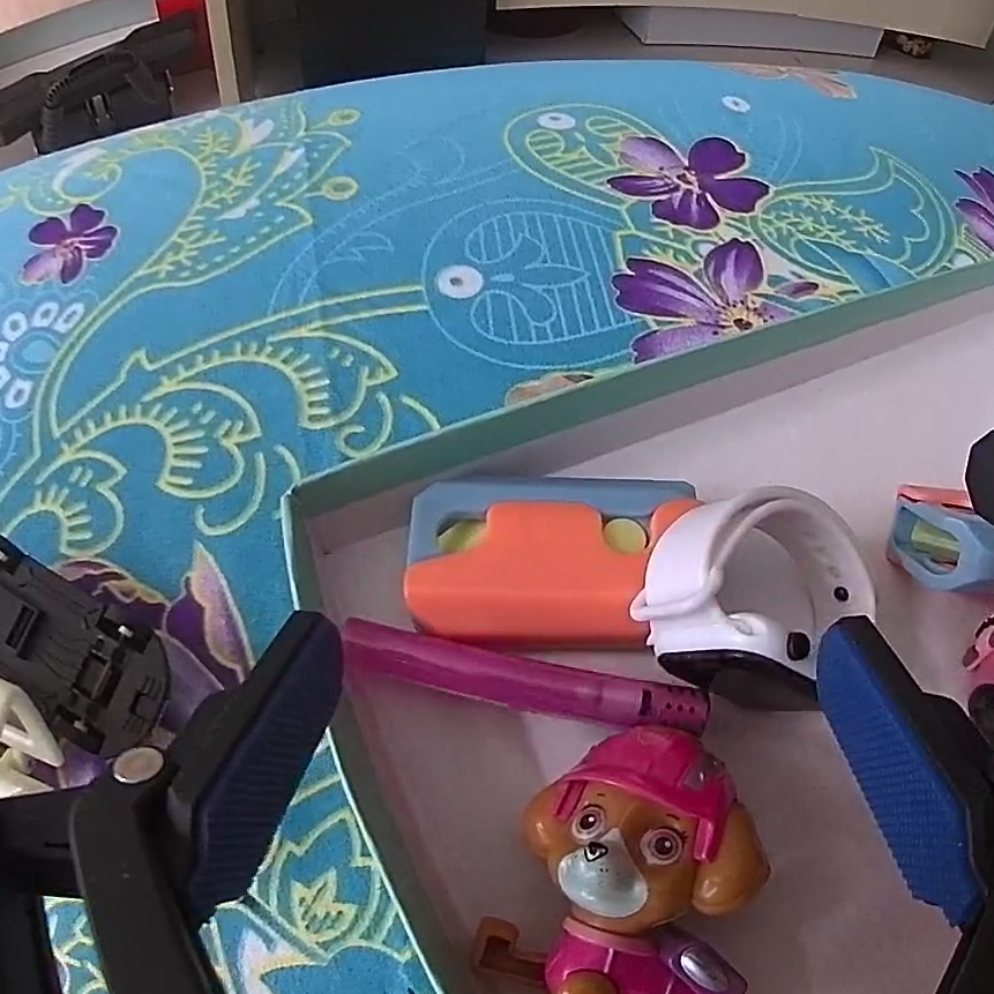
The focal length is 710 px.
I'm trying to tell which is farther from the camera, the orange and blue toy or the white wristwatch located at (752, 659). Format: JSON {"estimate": "orange and blue toy"}
